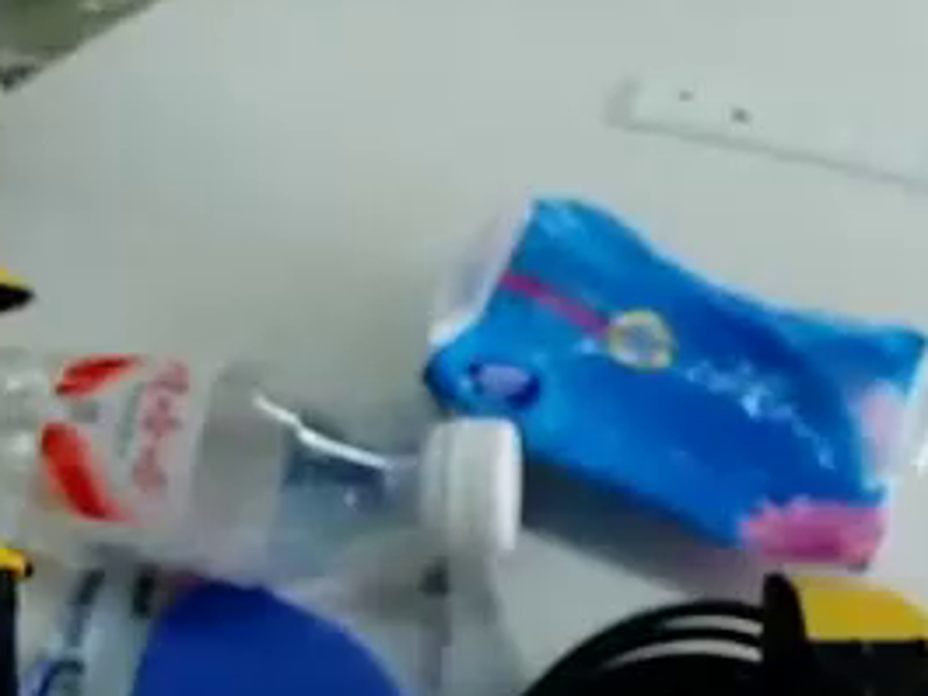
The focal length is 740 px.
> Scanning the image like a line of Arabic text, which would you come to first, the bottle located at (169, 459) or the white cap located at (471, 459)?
The white cap
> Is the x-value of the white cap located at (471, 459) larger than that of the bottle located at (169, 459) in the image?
Yes
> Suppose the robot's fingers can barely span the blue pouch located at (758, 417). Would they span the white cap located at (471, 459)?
Yes
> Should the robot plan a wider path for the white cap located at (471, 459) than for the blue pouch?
No
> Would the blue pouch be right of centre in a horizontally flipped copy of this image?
No
